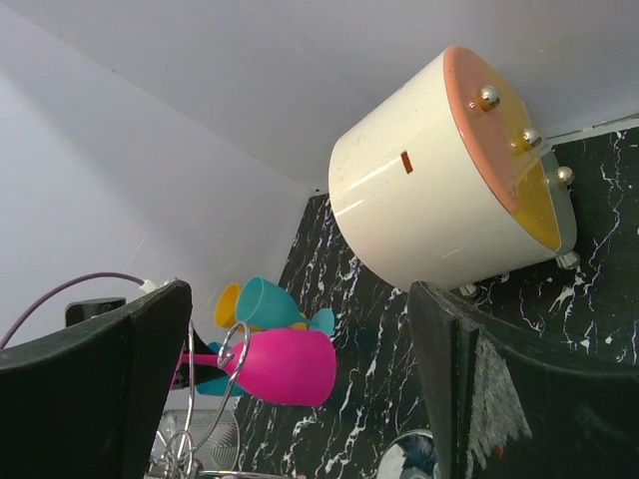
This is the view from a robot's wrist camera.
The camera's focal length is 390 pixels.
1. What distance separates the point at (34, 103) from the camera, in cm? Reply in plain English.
The depth of the point at (34, 103) is 71.5 cm.
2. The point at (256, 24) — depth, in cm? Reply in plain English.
The camera sees the point at (256, 24) at a depth of 56.5 cm.
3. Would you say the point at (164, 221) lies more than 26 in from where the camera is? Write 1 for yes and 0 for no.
1
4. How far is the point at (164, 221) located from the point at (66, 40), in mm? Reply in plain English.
The segment joining the point at (164, 221) and the point at (66, 40) has a length of 386 mm.
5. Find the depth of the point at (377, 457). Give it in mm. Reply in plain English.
The distance from the camera to the point at (377, 457) is 540 mm.
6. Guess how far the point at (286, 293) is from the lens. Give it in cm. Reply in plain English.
From the viewpoint of this photo, the point at (286, 293) is 69.1 cm away.
